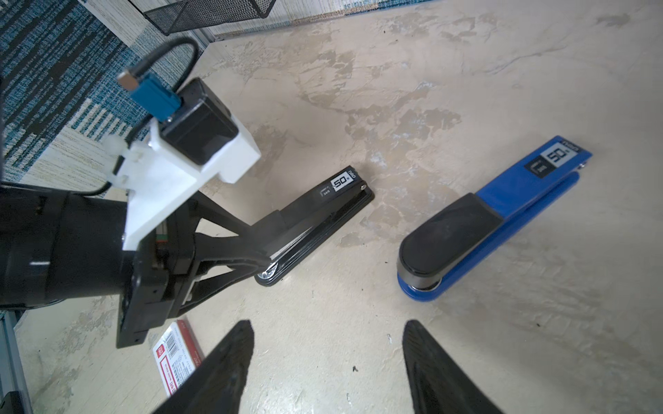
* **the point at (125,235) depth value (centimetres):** 13.2
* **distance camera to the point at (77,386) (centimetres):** 31.0
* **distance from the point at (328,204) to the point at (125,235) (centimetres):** 14.0
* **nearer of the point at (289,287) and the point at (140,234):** point at (140,234)
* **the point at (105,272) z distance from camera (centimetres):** 13.3
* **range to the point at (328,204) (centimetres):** 21.1
